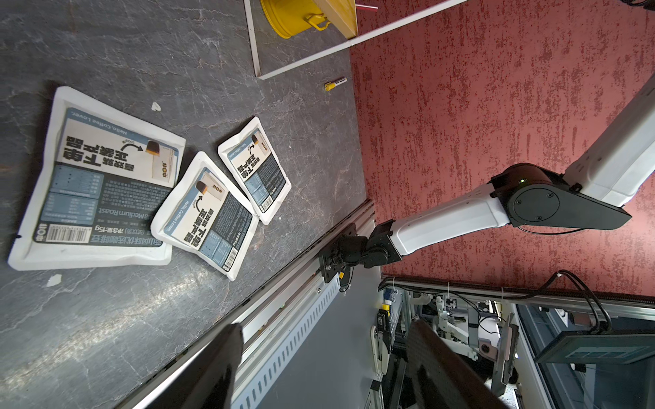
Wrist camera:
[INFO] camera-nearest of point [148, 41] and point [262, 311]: Point [148, 41]
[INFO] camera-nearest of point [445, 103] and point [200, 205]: Point [200, 205]
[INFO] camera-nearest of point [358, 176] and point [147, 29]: Point [147, 29]
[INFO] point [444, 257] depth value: 770 mm
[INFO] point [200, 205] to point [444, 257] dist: 766 mm
